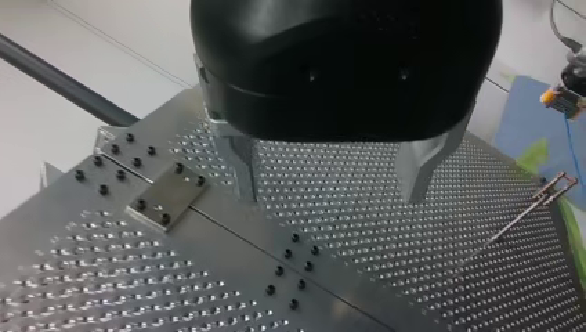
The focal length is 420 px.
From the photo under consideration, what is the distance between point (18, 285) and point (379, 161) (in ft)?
1.92

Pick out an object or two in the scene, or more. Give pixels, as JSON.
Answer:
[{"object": "thin post", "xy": [525, 210]}]

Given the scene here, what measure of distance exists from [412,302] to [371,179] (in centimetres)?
23.3

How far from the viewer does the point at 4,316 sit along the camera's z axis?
0.33 meters

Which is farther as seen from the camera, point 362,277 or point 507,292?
point 507,292

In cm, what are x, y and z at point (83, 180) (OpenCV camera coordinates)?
(-23.0, 0.1, 45.3)

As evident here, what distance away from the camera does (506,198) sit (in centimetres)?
90.8

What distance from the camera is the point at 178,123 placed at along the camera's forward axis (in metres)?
0.59

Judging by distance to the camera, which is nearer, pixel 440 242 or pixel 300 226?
pixel 300 226

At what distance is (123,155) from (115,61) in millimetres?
1456

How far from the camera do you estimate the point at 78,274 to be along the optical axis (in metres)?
0.38

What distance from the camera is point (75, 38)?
174.7 centimetres

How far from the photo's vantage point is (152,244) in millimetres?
439

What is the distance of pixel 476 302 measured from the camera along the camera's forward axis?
61.4cm

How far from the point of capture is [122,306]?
1.244ft

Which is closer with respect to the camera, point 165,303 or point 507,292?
point 165,303

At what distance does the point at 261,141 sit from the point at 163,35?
131.5 cm

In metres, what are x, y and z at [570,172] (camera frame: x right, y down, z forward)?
(0.816, -0.021, 1.263)
